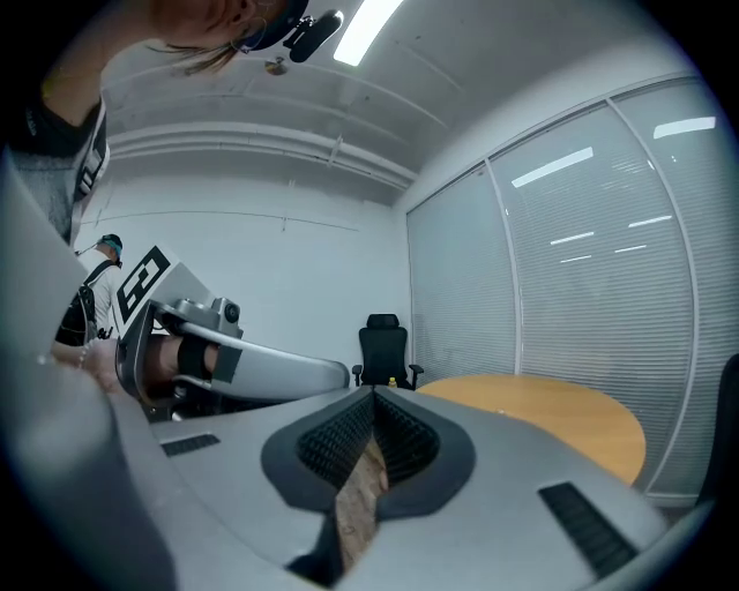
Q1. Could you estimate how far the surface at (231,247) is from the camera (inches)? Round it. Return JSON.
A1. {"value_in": 56}

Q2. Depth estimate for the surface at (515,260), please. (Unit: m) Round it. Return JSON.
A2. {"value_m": 0.98}

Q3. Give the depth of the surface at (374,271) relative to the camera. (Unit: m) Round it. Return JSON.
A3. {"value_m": 2.05}

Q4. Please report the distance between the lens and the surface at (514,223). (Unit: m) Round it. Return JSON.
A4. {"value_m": 0.96}

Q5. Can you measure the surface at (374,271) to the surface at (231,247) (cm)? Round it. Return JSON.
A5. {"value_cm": 156}

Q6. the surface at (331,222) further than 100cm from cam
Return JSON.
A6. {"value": true}

